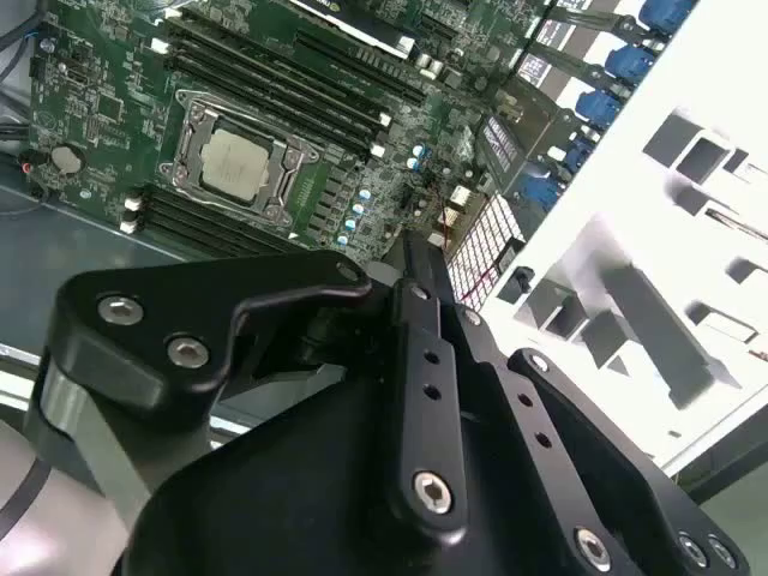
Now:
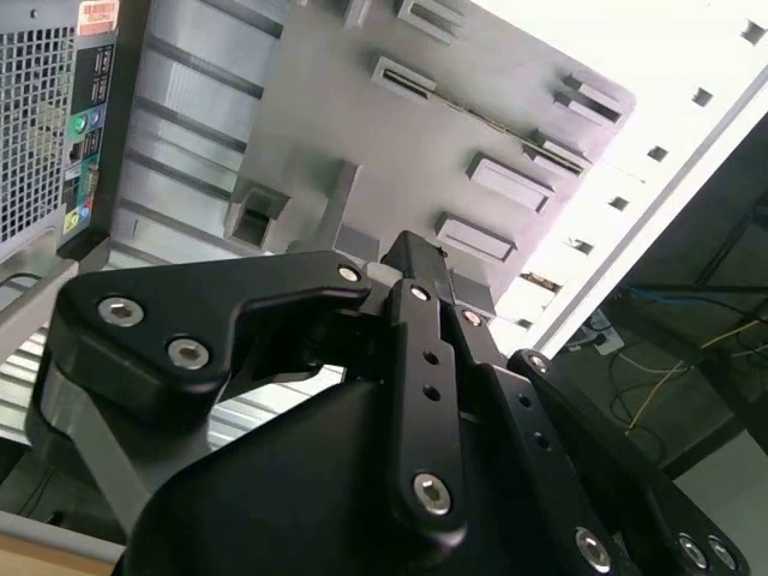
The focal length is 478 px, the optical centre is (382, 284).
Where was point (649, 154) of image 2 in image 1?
out of view
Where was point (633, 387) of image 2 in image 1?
hidden
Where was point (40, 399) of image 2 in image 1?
on the gripper
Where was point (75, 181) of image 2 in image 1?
hidden
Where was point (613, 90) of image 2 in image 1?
out of view
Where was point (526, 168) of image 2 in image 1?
out of view
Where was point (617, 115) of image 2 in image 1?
out of view
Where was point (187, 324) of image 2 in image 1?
on the gripper
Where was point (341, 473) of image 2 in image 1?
on the gripper
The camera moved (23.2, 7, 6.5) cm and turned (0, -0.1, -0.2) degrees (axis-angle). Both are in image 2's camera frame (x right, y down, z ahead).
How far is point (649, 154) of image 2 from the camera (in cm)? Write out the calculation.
Same point in image 1: out of view, so can't triangulate
Depth by eye ≈ 32.2 cm
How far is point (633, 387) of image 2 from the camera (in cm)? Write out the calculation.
Same point in image 1: hidden, so can't triangulate
Depth by eye ≈ 149.6 cm
